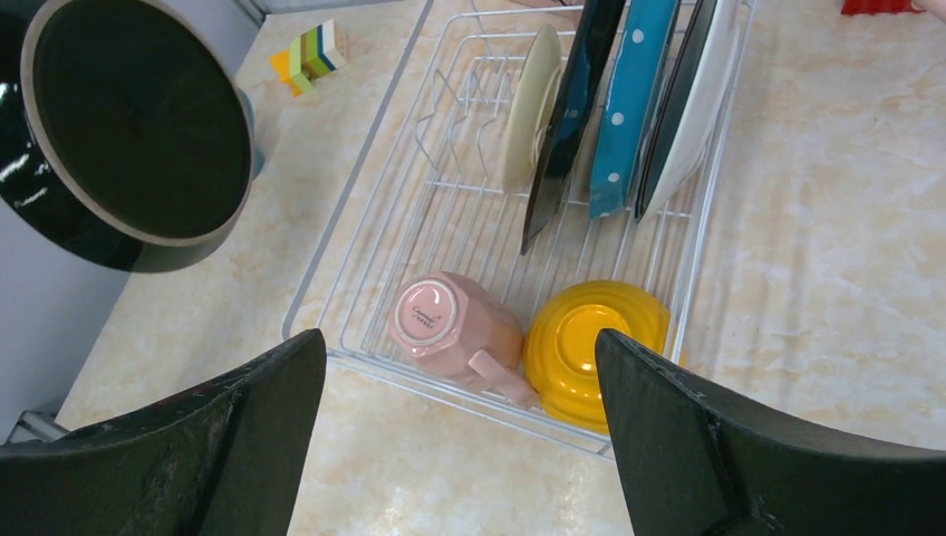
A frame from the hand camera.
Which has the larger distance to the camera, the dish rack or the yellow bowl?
the dish rack
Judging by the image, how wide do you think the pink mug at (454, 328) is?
6.8 centimetres
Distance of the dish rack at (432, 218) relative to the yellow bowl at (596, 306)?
24.0 centimetres
